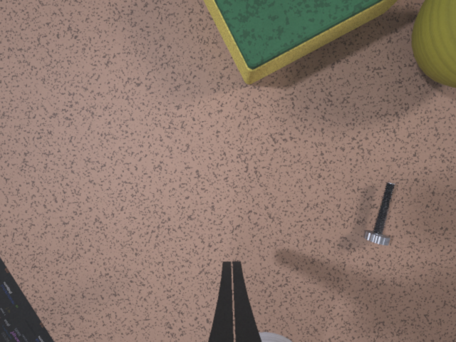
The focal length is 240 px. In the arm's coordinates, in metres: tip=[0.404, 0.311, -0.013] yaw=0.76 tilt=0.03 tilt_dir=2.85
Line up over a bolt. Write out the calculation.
Bolt: at (381, 219)
Spot straight below the gripper: (231, 236)
Gap right in the image: about 0.096 m
Gap up in the image: about 0.011 m
Image right, in the arm's axes = (cos(yaw), sin(yaw)) = (cos(0.76), sin(0.76)) = (0.725, 0.689)
Image up, in the arm's axes = (-sin(yaw), cos(yaw)) = (-0.689, 0.725)
Move = gap right * image right + gap up * image up = 0.096 * (0.725, 0.689) + 0.011 * (-0.689, 0.725) = (0.062, 0.074) m
Target = tip + move = (0.404, 0.311) + (0.062, 0.074) = (0.466, 0.385) m
Length of the move = sqrt(0.062^2 + 0.074^2) = 0.097 m
Lined up before moving (within 0.02 m)? 0.097 >= 0.02, so no
